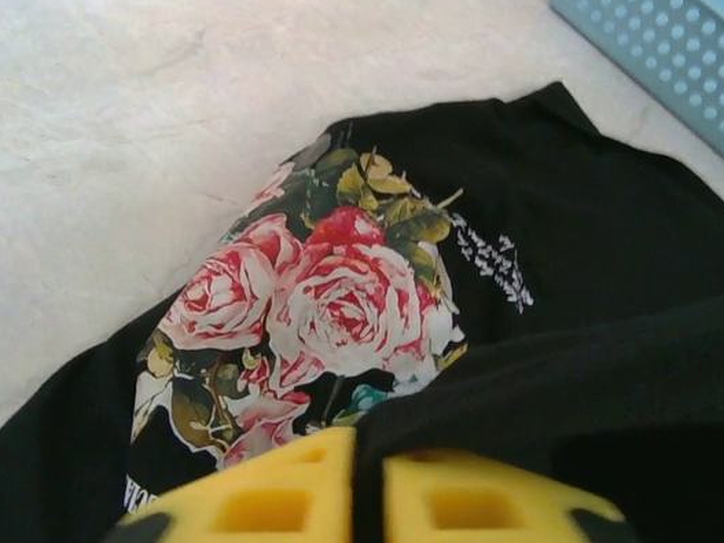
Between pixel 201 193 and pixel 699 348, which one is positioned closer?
pixel 699 348

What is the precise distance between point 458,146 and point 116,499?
267 mm

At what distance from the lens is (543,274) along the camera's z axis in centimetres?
30.1

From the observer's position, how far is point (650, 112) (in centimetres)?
42.6

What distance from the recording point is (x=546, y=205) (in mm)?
322

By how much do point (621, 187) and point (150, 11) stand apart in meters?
0.34

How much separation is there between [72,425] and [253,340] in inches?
3.24

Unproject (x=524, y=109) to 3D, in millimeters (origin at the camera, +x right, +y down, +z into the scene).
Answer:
(114, -114, 375)

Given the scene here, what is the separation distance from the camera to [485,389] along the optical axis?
75 mm

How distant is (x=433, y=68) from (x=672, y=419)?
376mm

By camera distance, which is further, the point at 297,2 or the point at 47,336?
the point at 297,2

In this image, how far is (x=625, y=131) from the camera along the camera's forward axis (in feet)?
1.35

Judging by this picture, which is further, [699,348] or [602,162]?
[602,162]

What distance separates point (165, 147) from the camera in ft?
1.06

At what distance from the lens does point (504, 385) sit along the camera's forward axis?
7.3cm

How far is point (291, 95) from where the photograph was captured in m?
0.36

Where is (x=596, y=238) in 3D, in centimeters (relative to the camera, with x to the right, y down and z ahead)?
(14.1, -2.0, 32.2)

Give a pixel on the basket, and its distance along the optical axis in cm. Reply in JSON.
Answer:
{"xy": [701, 30], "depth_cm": 37.6}
